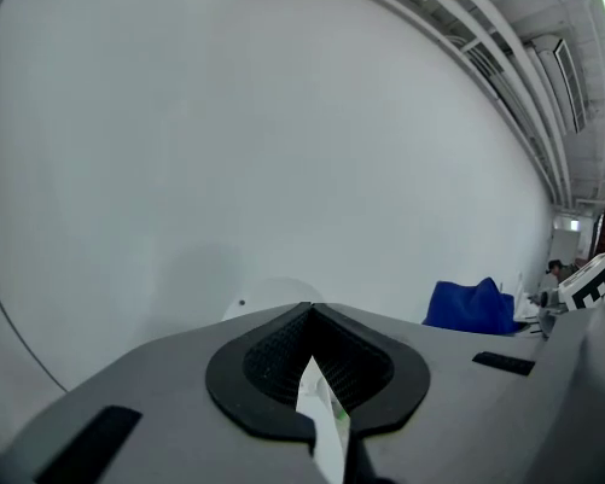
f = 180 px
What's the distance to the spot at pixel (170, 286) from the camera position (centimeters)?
approx. 78.9 cm
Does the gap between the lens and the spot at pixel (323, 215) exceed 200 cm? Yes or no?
no
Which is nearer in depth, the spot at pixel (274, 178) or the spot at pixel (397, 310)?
the spot at pixel (274, 178)
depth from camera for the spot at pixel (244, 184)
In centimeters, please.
approx. 73.8 cm
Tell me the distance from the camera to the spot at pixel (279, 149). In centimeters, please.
approx. 73.0 cm
